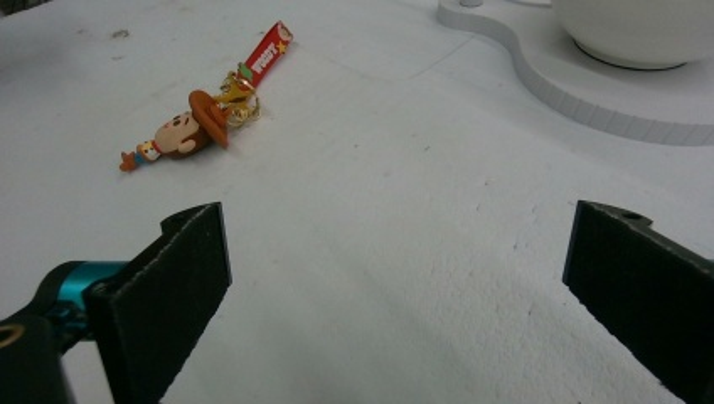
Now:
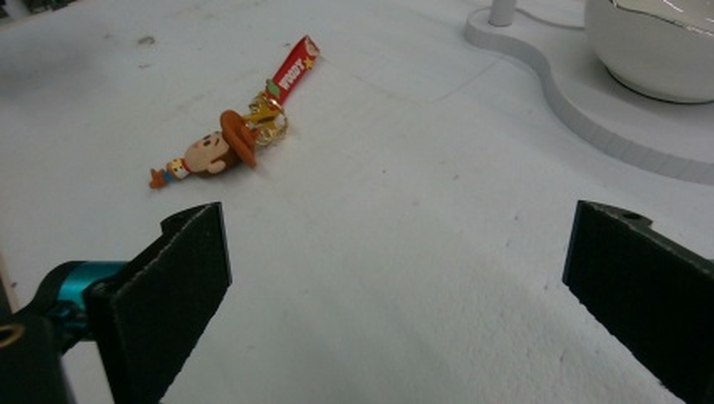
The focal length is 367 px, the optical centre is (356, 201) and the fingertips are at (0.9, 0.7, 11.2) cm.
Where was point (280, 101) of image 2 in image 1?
[252, 83]
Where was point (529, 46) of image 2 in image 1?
[500, 24]
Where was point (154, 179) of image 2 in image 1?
[124, 162]
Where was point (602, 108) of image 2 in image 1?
[570, 78]
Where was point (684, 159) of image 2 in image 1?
[649, 120]
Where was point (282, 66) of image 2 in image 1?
[254, 51]
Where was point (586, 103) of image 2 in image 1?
[555, 75]
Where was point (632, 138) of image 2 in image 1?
[598, 104]
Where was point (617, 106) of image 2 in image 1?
[584, 76]
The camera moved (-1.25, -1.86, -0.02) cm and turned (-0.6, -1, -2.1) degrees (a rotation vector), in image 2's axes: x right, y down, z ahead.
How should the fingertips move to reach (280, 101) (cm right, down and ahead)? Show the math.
Same point in image 1: (252, 83)
Lens distortion: small
Corrected for the turn = (252, 83) rotated by (0.6, 1, 2.1) degrees = (263, 76)
Shift in y = 76 − 101 = -25 px
Pixels from centre = 76 − 201 = -125 px
Depth = (focal length × move down − pixels from centre × move ahead) / shift = (367 × (-1.86) − (-125) × (-0.02)) / (-25) = (-682.62 − 2.5) / (-25) = -685.12 / (-25) = 27.4 cm
Right of the camera = (x − centre x) × depth / focal length = (280 − 356) × 27.4 / 367 = -5.7 cm
Down from the camera = (y − centre y) × depth / focal length = (101 − 201) × 27.4 / 367 = -7.5 cm
Offset = (right, down, depth) − fingertips = (-5.7, -7.5, 27.4) − (0.9, 0.7, 11.2) = (-6.6, -8.2, 16.2) cm
Would closing now pinch that exact spot? no
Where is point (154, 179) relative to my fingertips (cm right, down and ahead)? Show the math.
Same point in image 1: (124, 162)
Lens distortion: small
Corrected for the turn = (124, 162) rotated by (0.6, 1, 2.1) degrees = (134, 150)
Shift in y = 150 − 179 = -29 px
Pixels from centre = 150 − 201 = -51 px
Depth = (focal length × move down − pixels from centre × move ahead) / shift = (367 × (-1.86) − (-51) × (-0.02)) / (-29) = (-682.62 − 1.02) / (-29) = -683.64 / (-29) = 23.6 cm
Right of the camera = (x − centre x) × depth / focal length = (154 − 356) × 23.6 / 367 = -13.0 cm
Down from the camera = (y − centre y) × depth / focal length = (179 − 201) × 23.6 / 367 = -1.4 cm
Offset = (right, down, depth) − fingertips = (-13.0, -1.4, 23.6) − (0.9, 0.7, 11.2) = (-13.9, -2.1, 12.4) cm
Would closing now pinch that exact spot? no
